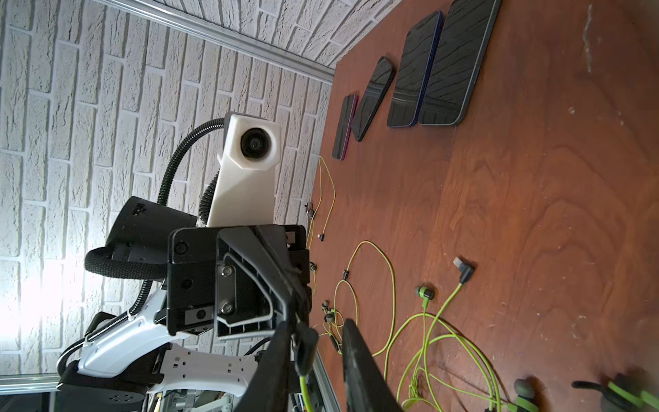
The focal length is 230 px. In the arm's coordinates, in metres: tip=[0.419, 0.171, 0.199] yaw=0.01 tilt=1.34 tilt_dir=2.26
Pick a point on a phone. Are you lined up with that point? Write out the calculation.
Phone: at (472, 14)
Going straight down, the gripper lands at: (582, 327)
Error right in the image ≈ 0.006 m, ignoring height (the point only appears left of the landing spot because of the viewpoint)
Error up in the image ≈ 0.295 m
Image right, in the arm's axes = (cos(yaw), sin(yaw)) = (cos(0.01), sin(0.01)) = (1.000, 0.010)
Image up, in the arm's axes = (-sin(yaw), cos(yaw)) = (-0.010, 1.000)
Move = error right · image right + error up · image up = 0.006 · (1.000, 0.010) + 0.295 · (-0.010, 1.000) = (0.003, 0.295) m
Target = tip + move = (0.419, 0.171) + (0.003, 0.295) = (0.422, 0.466) m
Distance to move = √(0.003² + 0.295²) = 0.295 m
Lined up (within 0.02 m)? 0.295 ≥ 0.02, so no
